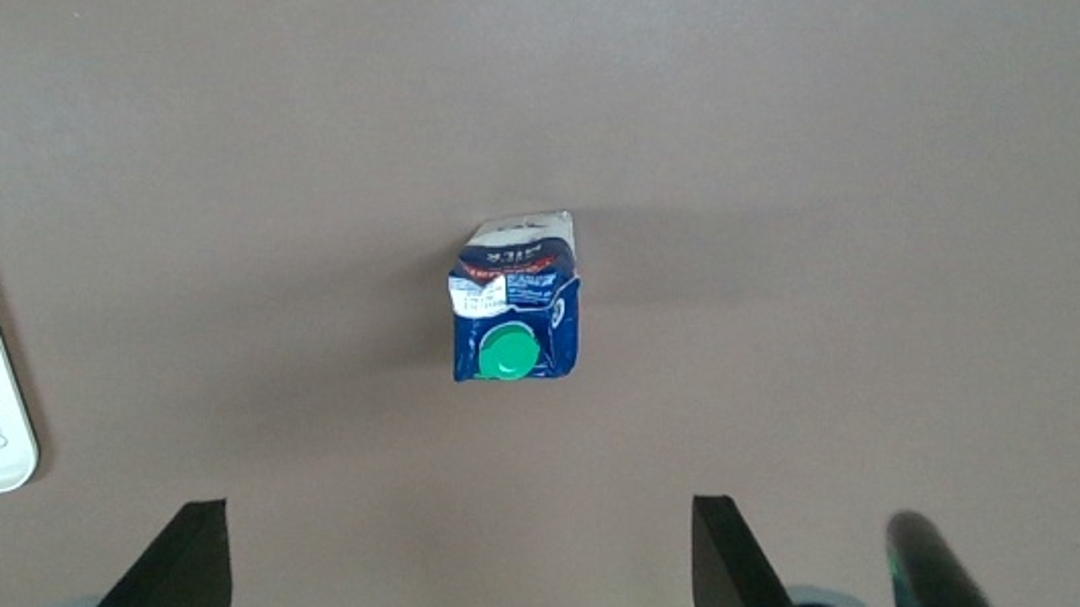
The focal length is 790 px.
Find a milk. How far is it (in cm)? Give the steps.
Location: (514, 305)
Endpoints: (450, 302), (578, 293)
Apparent size = √((578 − 450)² + (302 − 293)²) = 128 px
Actual size ≈ 7.8 cm
Distance = focal length × actual size / apparent size = 790 × 7.8 / 128 = 48.1 cm
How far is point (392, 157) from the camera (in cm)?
62.6
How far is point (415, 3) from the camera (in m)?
0.604
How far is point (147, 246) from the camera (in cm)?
64.3
